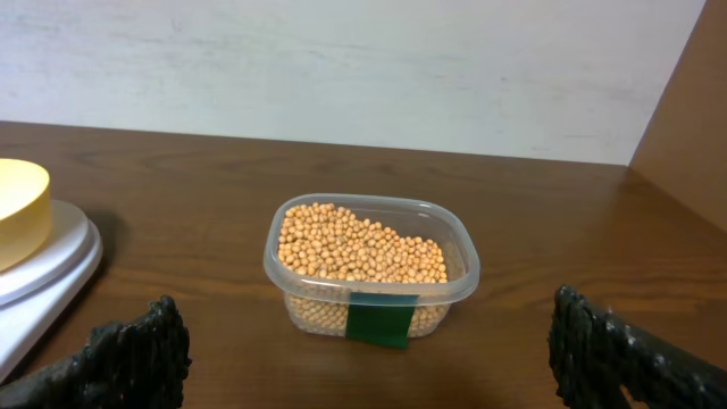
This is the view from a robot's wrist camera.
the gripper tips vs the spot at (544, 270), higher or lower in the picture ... lower
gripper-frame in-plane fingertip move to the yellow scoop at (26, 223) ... 0.24 meters left, 0.05 meters down
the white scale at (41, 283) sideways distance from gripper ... 0.24 meters left
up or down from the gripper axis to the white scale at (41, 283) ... down
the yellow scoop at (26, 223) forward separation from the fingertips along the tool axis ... 0.16 meters
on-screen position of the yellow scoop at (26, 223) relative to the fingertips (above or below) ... above
